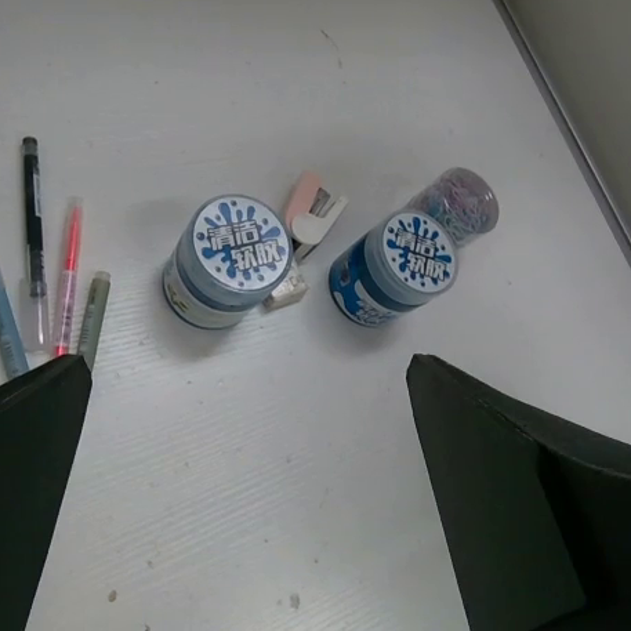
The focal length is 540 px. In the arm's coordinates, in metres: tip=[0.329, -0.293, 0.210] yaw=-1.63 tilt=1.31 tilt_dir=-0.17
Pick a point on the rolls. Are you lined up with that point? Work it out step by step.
Rolls: pixel (234, 256)
Spot straight below the gripper: (135, 456)
Gap right in the picture ≈ 0.035 m
Gap up in the picture ≈ 0.103 m
Picture right, in the arm's axes = (cos(yaw), sin(yaw)) = (cos(-1.63), sin(-1.63)) = (-0.059, -0.998)
Picture up, in the arm's axes = (-sin(yaw), cos(yaw)) = (0.998, -0.059)
Move = gap right * picture right + gap up * picture up = 0.035 * (-0.059, -0.998) + 0.103 * (0.998, -0.059) = (0.101, -0.041) m
Target = tip + move = (0.329, -0.293) + (0.101, -0.041) = (0.430, -0.334) m
Length of the move = sqrt(0.101^2 + (-0.041)^2) = 0.109 m
Lined up (within 0.02 m)? 0.109 >= 0.02, so no
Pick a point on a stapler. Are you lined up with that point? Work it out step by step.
Stapler: pixel (312, 210)
Spot straight below the gripper: (135, 456)
Gap right in the picture ≈ 0.109 m
Gap up in the picture ≈ 0.177 m
Picture right, in the arm's axes = (cos(yaw), sin(yaw)) = (cos(-1.63), sin(-1.63)) = (-0.059, -0.998)
Picture up, in the arm's axes = (-sin(yaw), cos(yaw)) = (0.998, -0.059)
Move = gap right * picture right + gap up * picture up = 0.109 * (-0.059, -0.998) + 0.177 * (0.998, -0.059) = (0.170, -0.119) m
Target = tip + move = (0.329, -0.293) + (0.170, -0.119) = (0.499, -0.412) m
Length of the move = sqrt(0.170^2 + (-0.119)^2) = 0.208 m
Lined up (within 0.02 m)? 0.208 >= 0.02, so no
